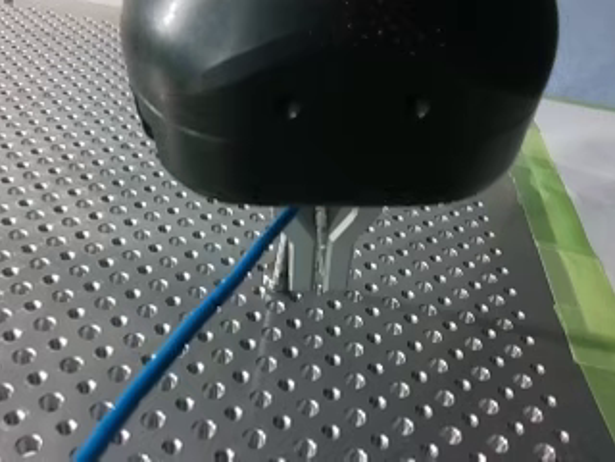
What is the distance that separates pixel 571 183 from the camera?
0.487 m

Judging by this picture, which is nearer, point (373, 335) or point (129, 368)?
point (129, 368)

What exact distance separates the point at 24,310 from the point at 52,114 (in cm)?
21.4

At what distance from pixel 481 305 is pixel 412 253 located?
0.052 m

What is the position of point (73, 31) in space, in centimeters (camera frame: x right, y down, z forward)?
(-23.5, -20.0, 58.5)

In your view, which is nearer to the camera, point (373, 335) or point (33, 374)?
point (33, 374)

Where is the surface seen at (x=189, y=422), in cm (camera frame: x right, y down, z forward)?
(-4.6, 7.5, 22.4)

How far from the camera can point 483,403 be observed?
0.264 m

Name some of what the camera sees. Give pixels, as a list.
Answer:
- blue cable (179, 337)

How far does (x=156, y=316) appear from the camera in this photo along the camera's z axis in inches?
10.61

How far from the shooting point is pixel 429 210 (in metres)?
0.402

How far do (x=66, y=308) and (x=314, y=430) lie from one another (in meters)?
0.126

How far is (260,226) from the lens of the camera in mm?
350

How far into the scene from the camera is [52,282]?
28.0 cm

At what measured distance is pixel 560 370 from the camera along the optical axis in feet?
0.954

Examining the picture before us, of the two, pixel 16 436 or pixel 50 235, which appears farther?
pixel 50 235

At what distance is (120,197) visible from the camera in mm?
349

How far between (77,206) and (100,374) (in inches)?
5.13
